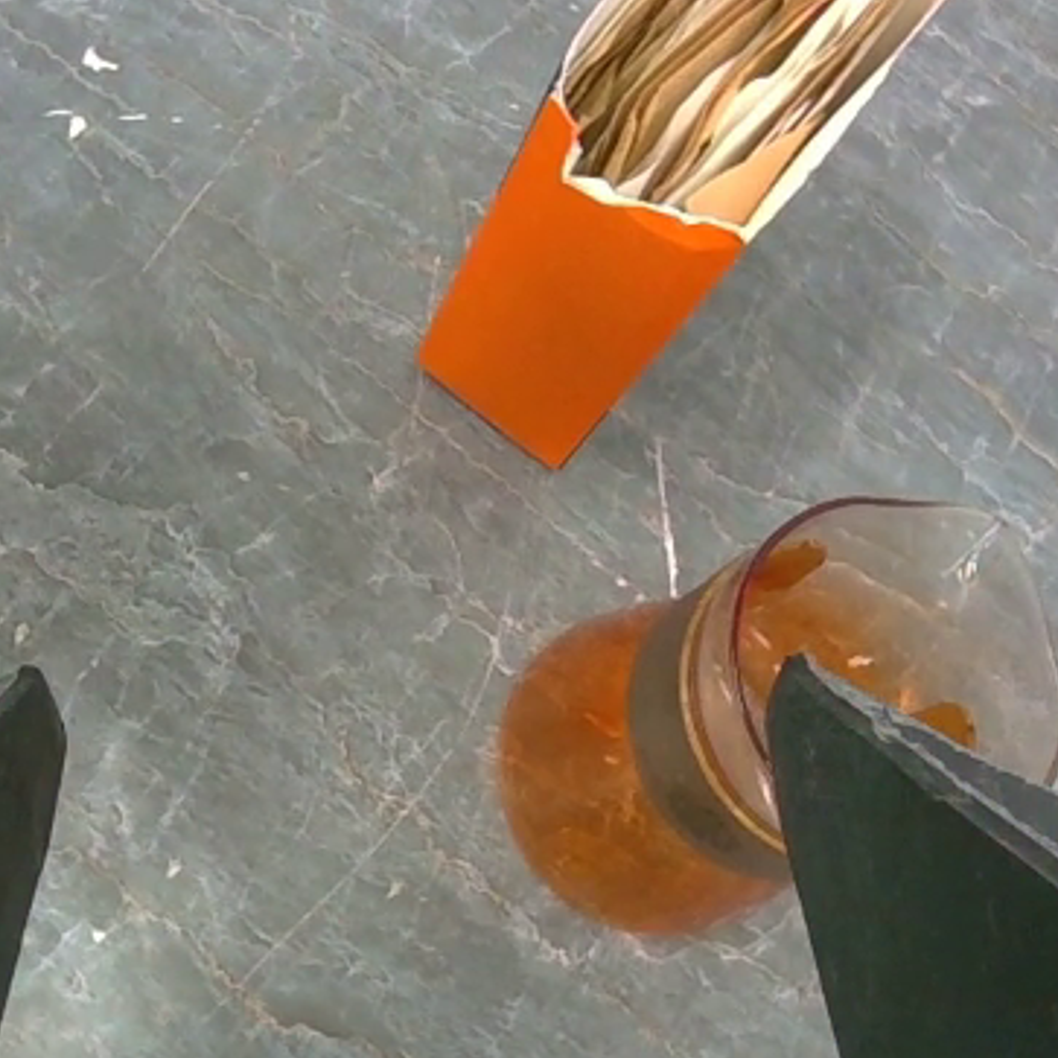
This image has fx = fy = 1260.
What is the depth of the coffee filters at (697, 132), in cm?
26.6
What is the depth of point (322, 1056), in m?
0.315
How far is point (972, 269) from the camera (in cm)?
44.4
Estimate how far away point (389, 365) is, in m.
0.379
